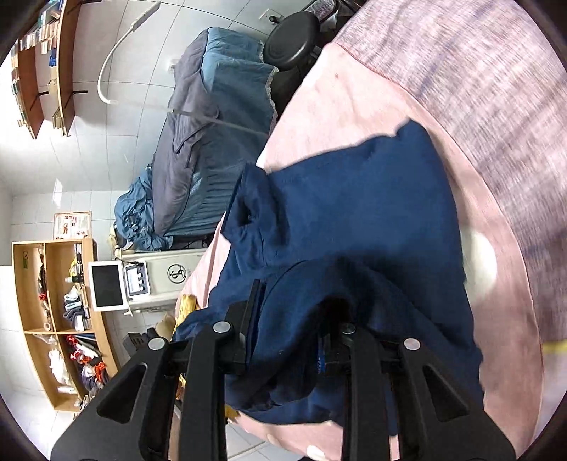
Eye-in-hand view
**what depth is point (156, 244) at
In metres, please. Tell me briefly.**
The distance between the lens and point (156, 244) is 1.659 m.

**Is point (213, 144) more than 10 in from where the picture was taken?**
Yes.

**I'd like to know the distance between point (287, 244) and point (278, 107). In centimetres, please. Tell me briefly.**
The distance from point (287, 244) to point (278, 107) is 80.4 cm.

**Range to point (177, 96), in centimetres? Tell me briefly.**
The estimated depth of point (177, 96) from the camera is 65.4 cm.

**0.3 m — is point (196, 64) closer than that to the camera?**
No.

